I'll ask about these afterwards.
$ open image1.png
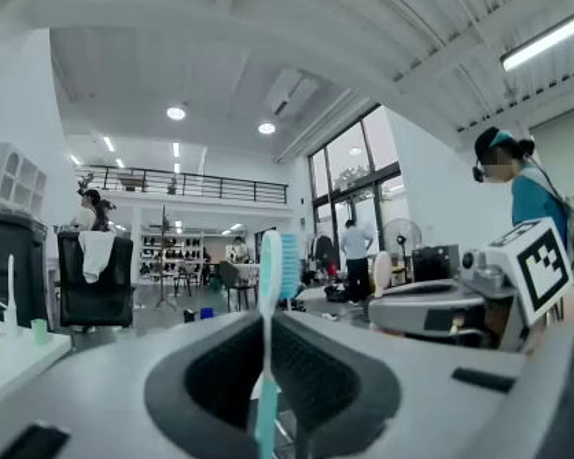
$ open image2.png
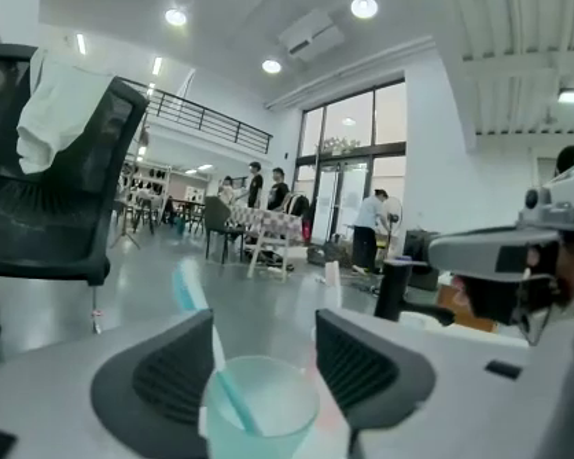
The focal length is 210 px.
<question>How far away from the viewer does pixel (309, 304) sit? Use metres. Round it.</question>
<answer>1.6</answer>
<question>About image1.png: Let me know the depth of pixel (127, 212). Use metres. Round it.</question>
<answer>4.5</answer>
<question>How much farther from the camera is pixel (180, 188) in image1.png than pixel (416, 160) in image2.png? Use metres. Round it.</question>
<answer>2.2</answer>
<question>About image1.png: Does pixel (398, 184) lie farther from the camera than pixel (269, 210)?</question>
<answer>no</answer>
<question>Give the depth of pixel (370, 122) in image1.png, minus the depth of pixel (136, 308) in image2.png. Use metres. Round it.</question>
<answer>3.4</answer>
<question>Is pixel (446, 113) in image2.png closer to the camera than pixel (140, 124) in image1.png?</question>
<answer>yes</answer>
